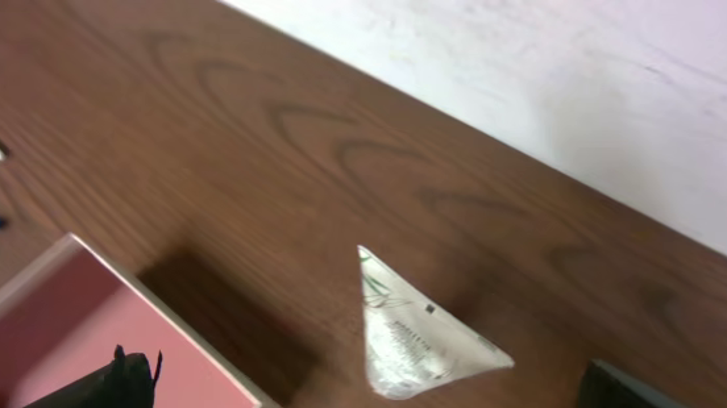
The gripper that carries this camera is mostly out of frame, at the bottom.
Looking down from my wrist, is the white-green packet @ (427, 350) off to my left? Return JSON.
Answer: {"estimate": false}
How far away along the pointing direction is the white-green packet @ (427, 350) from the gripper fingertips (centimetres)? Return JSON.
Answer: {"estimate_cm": 8.9}
